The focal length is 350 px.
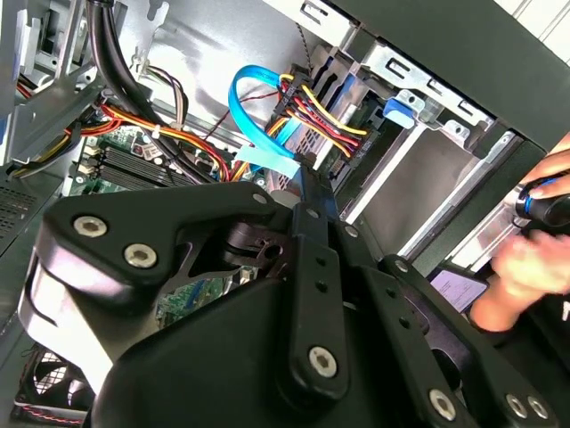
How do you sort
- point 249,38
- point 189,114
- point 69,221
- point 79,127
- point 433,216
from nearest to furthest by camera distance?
point 69,221
point 433,216
point 79,127
point 249,38
point 189,114

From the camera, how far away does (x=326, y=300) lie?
80 millimetres

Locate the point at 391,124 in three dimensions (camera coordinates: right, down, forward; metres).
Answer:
(0.059, -0.048, 0.195)

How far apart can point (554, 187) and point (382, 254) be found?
0.247 meters

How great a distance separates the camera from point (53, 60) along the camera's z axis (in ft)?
0.918

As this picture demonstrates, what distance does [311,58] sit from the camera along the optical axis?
30.5cm

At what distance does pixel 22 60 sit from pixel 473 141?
22.0 cm

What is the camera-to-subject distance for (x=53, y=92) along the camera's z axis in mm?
200

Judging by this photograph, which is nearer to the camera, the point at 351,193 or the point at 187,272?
the point at 187,272

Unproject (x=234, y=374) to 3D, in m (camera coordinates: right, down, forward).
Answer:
(-0.009, 0.029, 0.062)

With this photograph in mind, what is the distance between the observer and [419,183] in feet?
0.889

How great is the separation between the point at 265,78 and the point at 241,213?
135mm

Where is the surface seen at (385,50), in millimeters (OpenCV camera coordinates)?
(45, -72, 156)

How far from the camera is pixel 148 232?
0.078 metres

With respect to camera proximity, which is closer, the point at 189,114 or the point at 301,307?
the point at 301,307

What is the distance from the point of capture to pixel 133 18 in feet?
0.757

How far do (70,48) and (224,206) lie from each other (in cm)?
16.7

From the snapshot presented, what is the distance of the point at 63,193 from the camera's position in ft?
1.152

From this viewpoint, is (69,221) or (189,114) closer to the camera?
(69,221)

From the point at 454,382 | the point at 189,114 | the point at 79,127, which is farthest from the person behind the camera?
the point at 189,114

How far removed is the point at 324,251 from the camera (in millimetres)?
98

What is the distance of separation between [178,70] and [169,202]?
257 mm

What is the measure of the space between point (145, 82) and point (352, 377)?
310 millimetres
